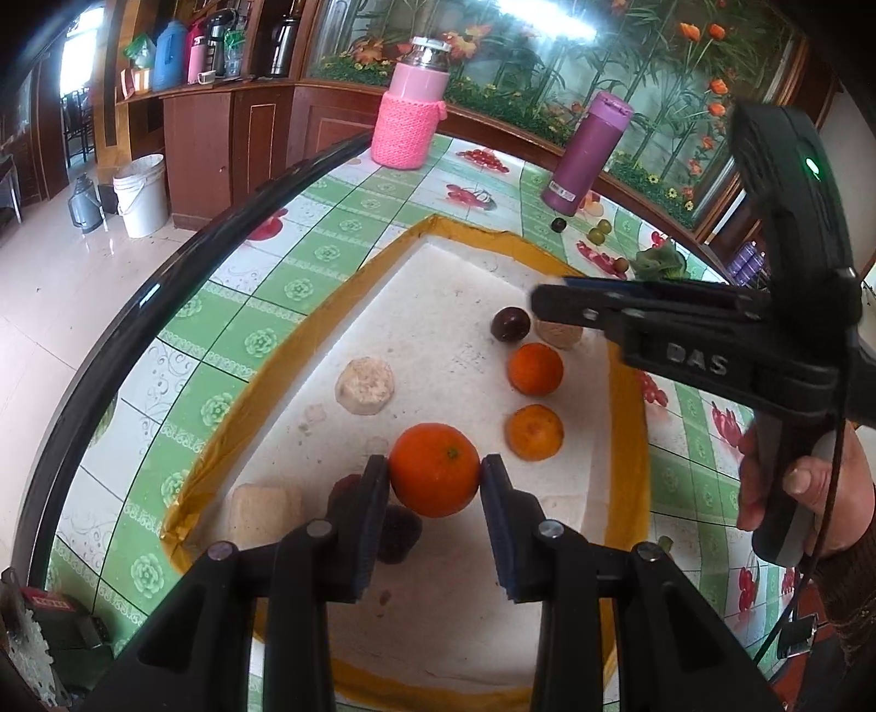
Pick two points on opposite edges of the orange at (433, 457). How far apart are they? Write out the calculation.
Real span ~ 3.4 cm
Edges: (433, 423), (433, 517)
Span in pixels = 517 - 423 = 94 px
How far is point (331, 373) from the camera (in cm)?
18.4
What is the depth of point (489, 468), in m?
0.106
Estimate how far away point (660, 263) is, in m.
0.381
